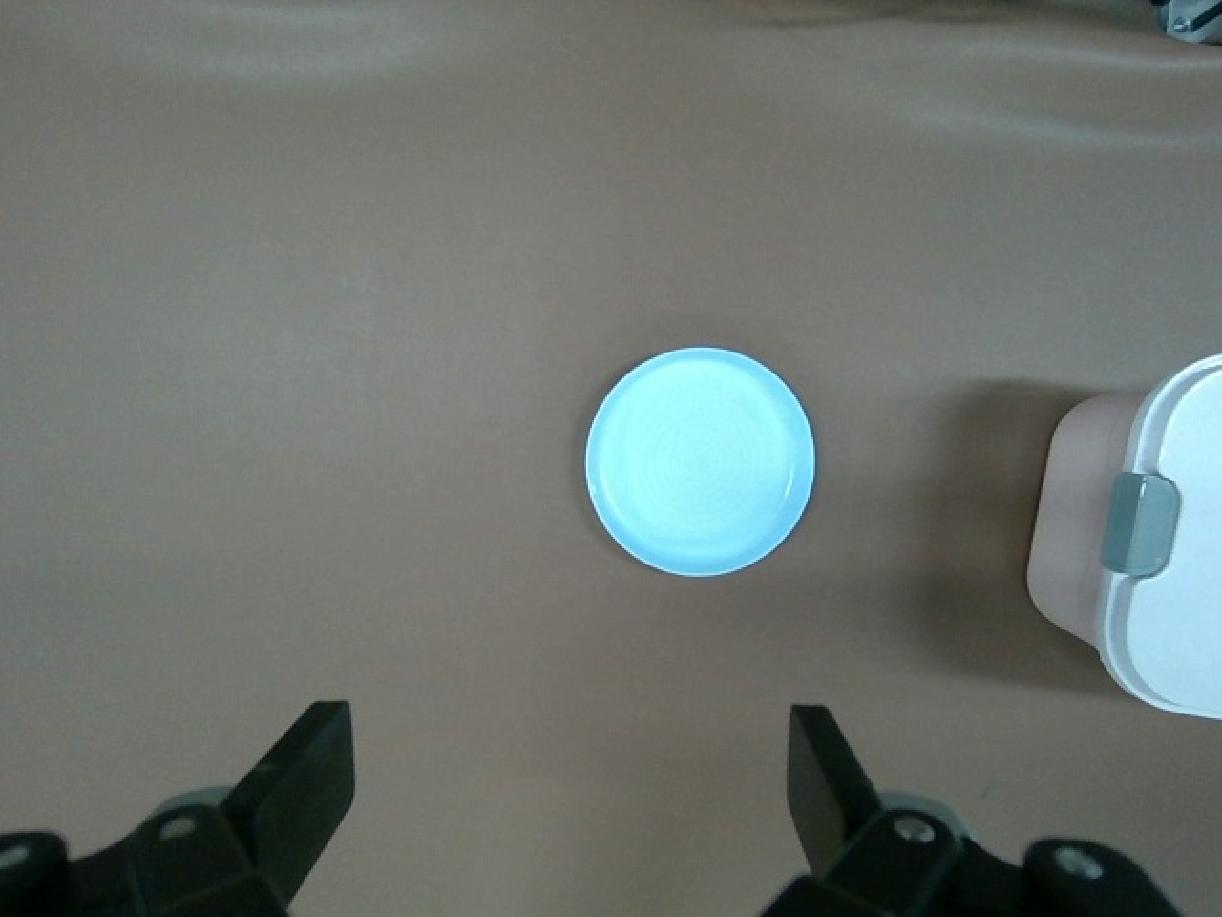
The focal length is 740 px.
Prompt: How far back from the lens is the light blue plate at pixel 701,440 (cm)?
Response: 61.4

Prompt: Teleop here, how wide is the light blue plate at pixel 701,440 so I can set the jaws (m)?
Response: 0.186

